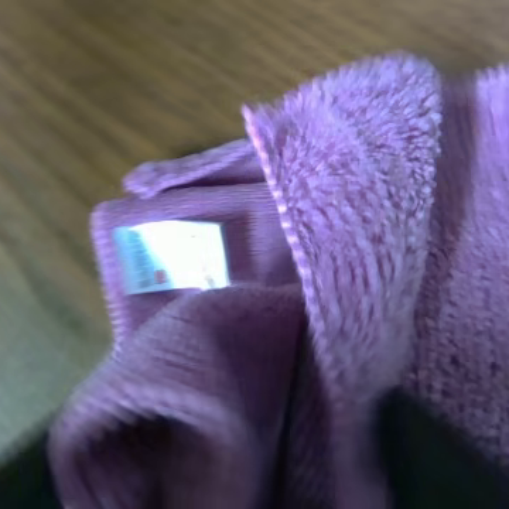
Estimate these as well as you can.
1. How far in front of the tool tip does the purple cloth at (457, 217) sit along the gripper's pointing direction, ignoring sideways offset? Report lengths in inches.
Roughly 1.7in.
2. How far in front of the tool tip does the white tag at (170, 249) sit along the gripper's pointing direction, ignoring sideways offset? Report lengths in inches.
Roughly 1.8in.
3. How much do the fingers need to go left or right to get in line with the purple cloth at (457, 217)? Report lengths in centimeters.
5.8cm right.
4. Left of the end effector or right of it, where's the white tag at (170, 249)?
Left.
